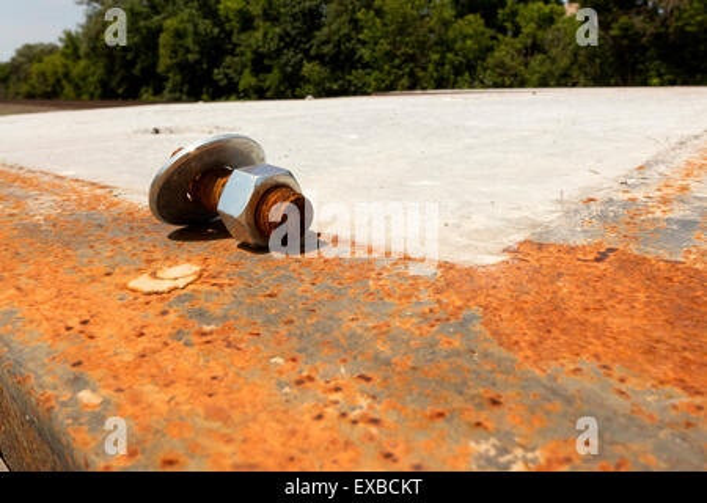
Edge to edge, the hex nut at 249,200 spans 21 mm.
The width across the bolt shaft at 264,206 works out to 11 mm.
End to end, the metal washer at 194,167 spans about 36 mm.
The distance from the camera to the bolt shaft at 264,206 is 208 mm.
